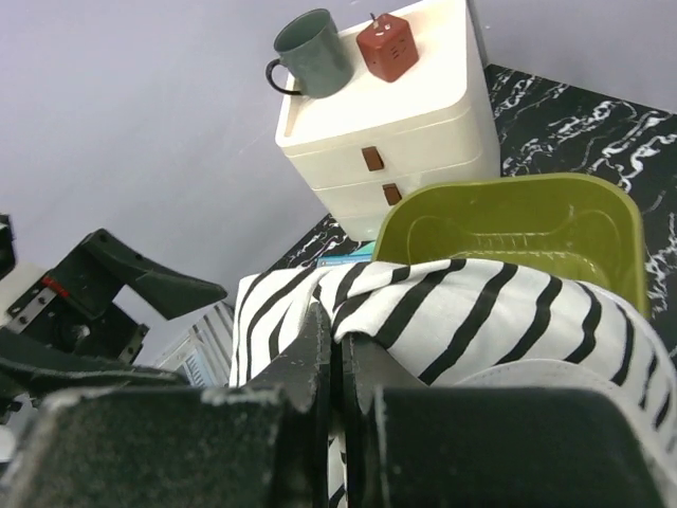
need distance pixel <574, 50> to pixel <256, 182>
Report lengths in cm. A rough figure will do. 58
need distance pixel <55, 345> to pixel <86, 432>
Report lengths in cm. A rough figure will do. 34
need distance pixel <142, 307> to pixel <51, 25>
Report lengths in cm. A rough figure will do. 45
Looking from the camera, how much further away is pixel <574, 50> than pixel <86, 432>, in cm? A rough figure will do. 65
